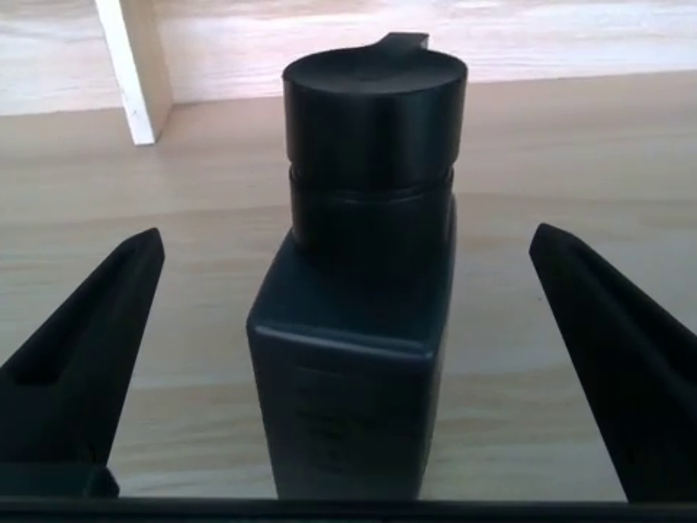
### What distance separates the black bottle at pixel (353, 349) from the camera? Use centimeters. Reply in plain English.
The depth of the black bottle at pixel (353, 349) is 8.1 cm.

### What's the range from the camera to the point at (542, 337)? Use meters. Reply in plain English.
From where the picture was taken, the point at (542, 337) is about 0.209 m away.

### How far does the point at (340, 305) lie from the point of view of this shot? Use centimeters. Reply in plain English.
Relative to the camera, the point at (340, 305) sits at a depth of 8.6 cm.

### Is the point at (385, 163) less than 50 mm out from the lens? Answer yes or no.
no

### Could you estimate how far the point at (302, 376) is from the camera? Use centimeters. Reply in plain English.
Measured from the camera, the point at (302, 376) is 8.7 cm away.

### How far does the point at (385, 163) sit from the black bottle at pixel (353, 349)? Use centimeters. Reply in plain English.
The distance from the black bottle at pixel (353, 349) to the point at (385, 163) is 3.1 cm.

